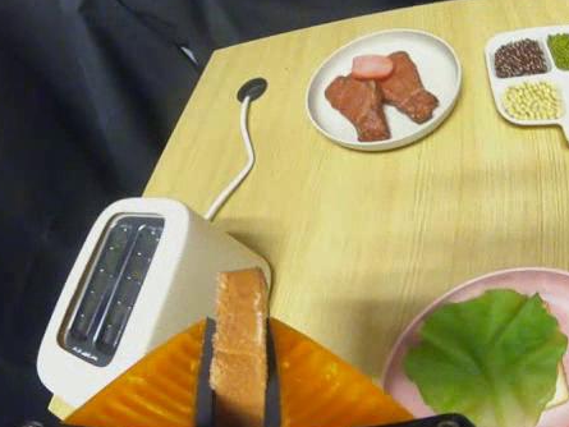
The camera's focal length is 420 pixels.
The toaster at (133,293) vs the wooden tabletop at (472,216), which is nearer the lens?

The toaster

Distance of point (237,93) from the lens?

660 millimetres

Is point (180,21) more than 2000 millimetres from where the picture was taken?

No

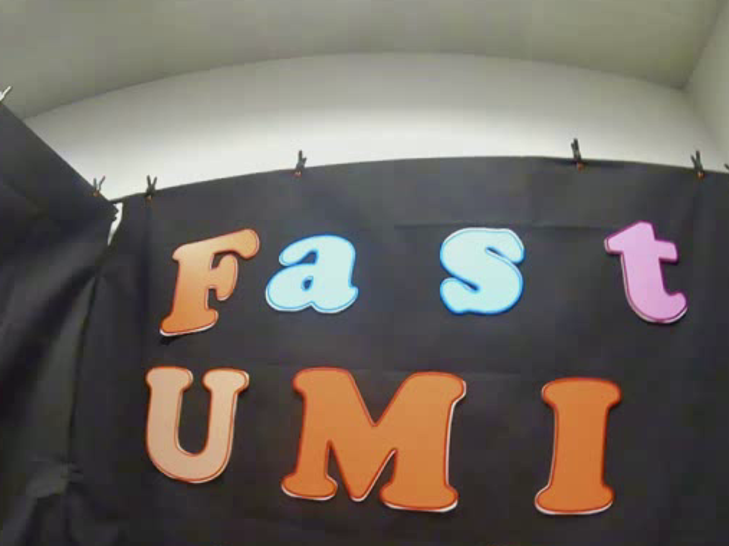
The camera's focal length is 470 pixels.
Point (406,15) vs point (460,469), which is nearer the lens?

Point (460,469)

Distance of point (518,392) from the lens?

884 millimetres

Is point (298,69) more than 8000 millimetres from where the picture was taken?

No

